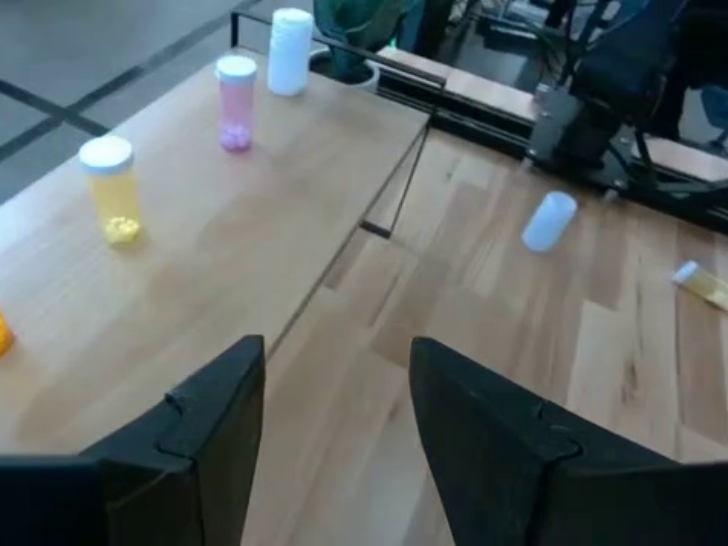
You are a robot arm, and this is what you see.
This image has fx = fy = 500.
toward the white bottle at [291, 49], the camera-relative depth direction for the yellow bottle at [110, 185]: farther
For the yellow bottle at [110, 185] to get to the white bottle at [291, 49], it must be dragged across the image to the right.
Moving the yellow bottle at [110, 185] over to the pink bottle at [234, 103] requires a horizontal shift in the frame to the right.
The vertical direction in the picture that takes the pink bottle at [234, 103] to the yellow bottle at [110, 185] is down.
In image terms, the vertical direction the yellow bottle at [110, 185] must move to reach the white bottle at [291, 49] is up.
